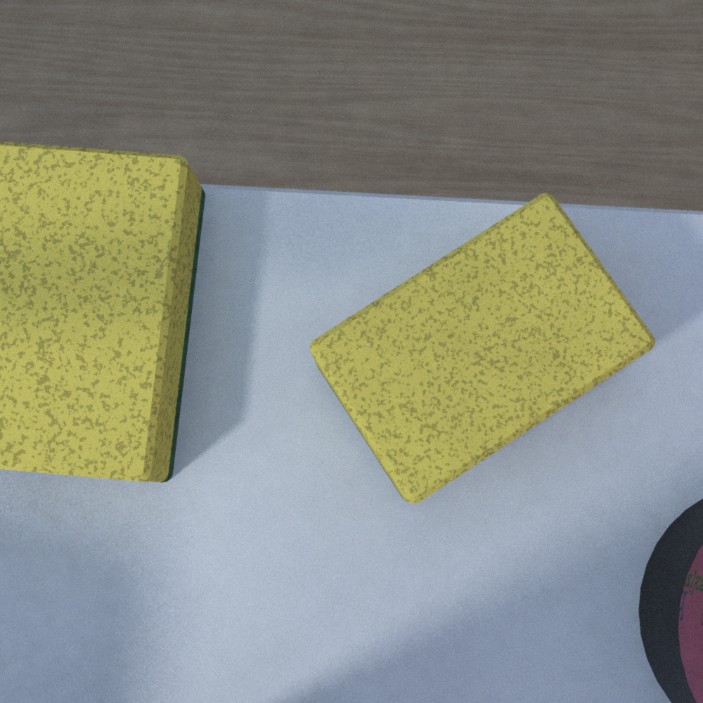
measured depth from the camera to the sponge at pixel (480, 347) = 0.28 meters.
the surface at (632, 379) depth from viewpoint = 0.31 meters.
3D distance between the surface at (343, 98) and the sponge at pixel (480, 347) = 0.81 meters.
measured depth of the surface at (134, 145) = 1.03 meters.
